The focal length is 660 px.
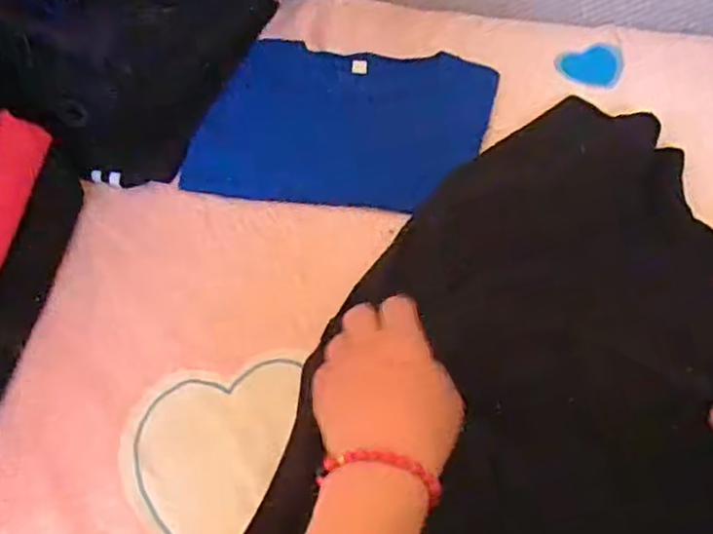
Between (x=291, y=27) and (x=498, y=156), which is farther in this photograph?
(x=291, y=27)

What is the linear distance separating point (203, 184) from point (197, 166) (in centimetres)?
2.4

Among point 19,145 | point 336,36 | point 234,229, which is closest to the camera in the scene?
point 19,145

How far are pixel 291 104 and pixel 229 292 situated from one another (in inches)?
10.03

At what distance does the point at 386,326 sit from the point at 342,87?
40.2cm

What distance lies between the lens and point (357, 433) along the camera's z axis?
38.1 cm

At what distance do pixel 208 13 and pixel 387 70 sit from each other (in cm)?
20.3

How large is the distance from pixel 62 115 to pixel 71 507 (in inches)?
14.08

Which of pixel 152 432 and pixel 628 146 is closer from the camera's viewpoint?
pixel 152 432

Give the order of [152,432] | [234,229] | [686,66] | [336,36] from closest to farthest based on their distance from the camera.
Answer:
[152,432], [234,229], [686,66], [336,36]

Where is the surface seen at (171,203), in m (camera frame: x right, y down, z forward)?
(-0.177, -0.061, 0.635)

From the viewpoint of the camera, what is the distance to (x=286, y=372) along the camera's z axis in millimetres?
512

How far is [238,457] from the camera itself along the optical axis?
1.535 feet

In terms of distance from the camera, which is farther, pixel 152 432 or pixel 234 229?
pixel 234 229

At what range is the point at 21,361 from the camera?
0.529 metres

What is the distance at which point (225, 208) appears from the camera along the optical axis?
629mm

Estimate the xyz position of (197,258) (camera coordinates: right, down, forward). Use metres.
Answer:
(-0.143, -0.007, 0.598)

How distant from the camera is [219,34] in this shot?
72.7 centimetres

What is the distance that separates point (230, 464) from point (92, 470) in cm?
9.9

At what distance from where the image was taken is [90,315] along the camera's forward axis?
1.829 ft

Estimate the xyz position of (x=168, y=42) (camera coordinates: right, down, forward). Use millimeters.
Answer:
(-191, -228, 675)

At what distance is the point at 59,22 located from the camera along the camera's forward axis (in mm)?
611

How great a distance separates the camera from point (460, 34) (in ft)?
2.528
